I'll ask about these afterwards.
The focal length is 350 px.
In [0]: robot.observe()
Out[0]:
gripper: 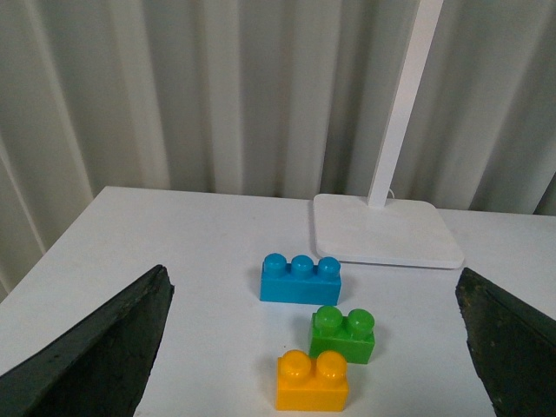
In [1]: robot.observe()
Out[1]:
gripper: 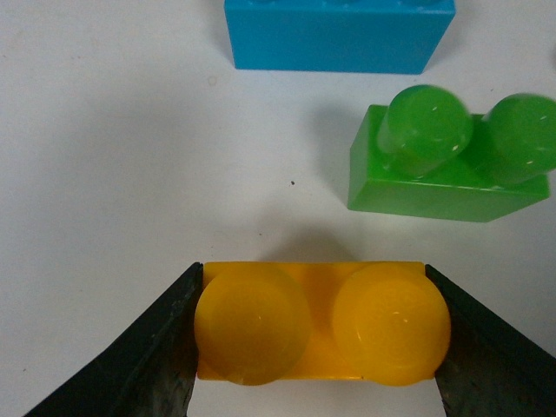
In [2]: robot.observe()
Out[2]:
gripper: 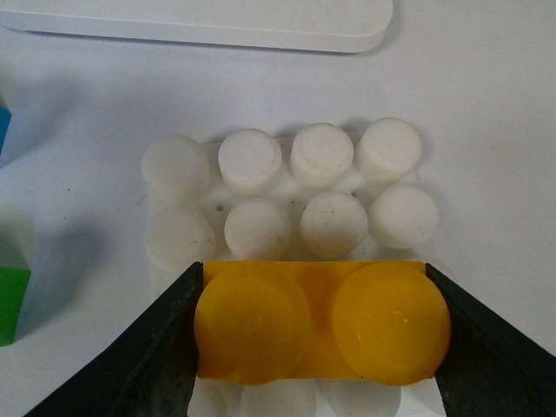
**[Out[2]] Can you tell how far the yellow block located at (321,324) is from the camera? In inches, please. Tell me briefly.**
3.4 in.

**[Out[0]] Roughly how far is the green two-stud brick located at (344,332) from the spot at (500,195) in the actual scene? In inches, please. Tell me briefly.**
It's about 21.7 in.

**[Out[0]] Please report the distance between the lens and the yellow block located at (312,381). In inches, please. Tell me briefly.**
I'd estimate 11.9 in.

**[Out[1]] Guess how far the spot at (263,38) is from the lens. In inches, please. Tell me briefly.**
Maybe 6.0 in.

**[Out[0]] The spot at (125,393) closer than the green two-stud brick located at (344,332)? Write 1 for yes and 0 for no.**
1

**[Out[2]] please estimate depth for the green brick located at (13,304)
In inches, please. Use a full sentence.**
The camera is 5.5 in from the green brick located at (13,304).

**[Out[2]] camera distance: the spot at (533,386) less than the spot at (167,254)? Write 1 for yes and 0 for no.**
1

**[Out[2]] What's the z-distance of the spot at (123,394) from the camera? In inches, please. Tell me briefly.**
Depth: 2.2 in.

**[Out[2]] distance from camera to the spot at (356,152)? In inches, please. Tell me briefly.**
Its depth is about 6.2 in.

